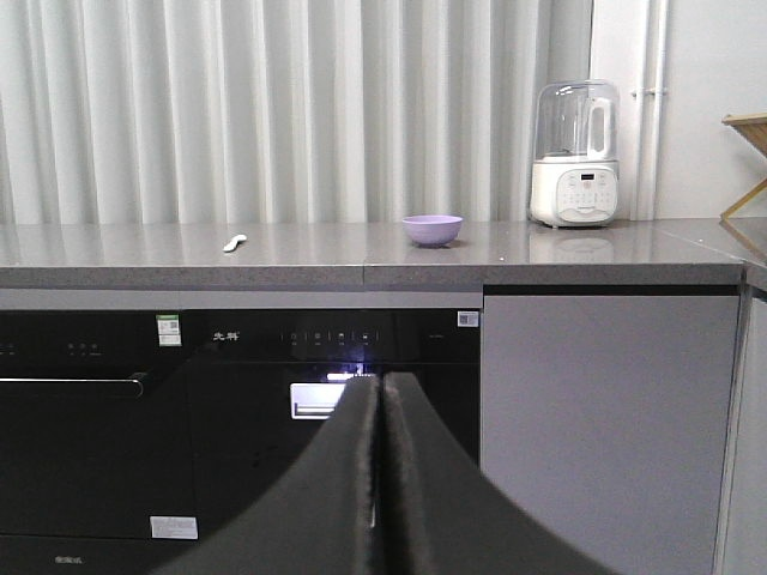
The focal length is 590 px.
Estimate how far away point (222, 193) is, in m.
1.800
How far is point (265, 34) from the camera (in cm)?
165.9
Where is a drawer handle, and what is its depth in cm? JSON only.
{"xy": [315, 399], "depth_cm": 119.1}
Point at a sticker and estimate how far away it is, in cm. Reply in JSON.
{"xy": [169, 328], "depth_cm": 117.9}
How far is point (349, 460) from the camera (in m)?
0.084
